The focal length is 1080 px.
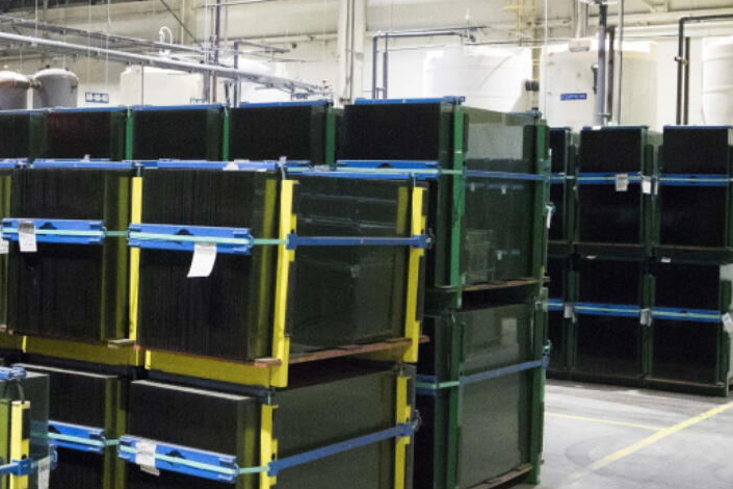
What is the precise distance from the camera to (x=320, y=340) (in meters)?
5.32

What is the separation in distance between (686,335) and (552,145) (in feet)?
7.47

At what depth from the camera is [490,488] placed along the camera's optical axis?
23.1 feet

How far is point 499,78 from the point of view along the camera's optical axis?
18224 mm

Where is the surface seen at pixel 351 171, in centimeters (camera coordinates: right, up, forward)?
(-8, 40, 586)

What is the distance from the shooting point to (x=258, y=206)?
486 centimetres

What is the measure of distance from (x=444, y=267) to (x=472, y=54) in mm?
12169

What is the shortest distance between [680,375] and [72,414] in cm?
719

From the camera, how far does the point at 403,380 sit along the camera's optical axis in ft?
19.6

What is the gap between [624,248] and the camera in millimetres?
10847

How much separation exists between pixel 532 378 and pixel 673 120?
15417 mm

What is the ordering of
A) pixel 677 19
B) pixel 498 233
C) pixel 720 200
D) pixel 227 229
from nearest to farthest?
pixel 227 229 < pixel 498 233 < pixel 720 200 < pixel 677 19

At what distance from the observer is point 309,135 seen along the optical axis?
665 cm

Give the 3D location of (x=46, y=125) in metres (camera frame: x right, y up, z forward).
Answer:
(-2.18, 0.81, 7.15)

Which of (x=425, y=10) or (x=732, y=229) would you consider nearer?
(x=732, y=229)

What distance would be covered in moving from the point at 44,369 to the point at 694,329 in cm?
721

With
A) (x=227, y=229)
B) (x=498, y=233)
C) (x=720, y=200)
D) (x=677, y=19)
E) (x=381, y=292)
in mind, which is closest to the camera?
(x=227, y=229)

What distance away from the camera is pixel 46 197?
219 inches

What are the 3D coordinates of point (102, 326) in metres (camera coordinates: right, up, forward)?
(-1.34, -0.41, 5.39)

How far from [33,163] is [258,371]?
1.92 metres

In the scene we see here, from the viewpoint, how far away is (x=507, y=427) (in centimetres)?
733

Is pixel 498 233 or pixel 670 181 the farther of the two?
pixel 670 181

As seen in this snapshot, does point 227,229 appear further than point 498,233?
No
